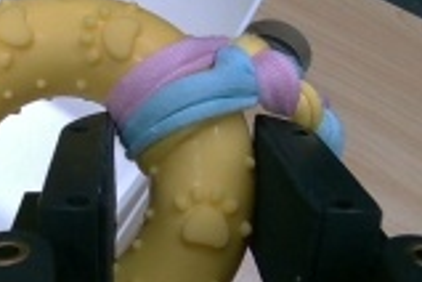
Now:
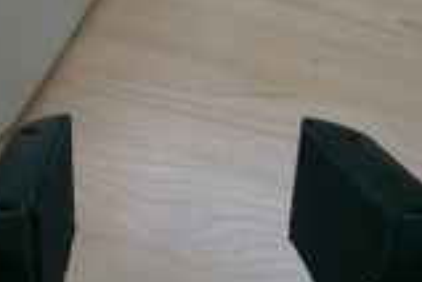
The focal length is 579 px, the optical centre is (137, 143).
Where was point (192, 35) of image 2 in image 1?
hidden
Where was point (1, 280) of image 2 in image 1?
on the gripper
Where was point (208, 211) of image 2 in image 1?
out of view
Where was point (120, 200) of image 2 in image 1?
out of view
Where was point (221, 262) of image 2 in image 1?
out of view
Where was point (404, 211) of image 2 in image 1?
on the gripper
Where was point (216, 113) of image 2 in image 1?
out of view
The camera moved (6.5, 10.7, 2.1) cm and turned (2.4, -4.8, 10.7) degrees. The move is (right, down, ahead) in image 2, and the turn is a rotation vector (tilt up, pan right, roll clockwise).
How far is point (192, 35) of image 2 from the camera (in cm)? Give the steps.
In image 1: hidden, so can't triangulate
Depth ≈ 29.2 cm
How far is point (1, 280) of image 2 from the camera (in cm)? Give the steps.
In image 1: it moves with the camera, so can't triangulate
Depth ≈ 7.6 cm
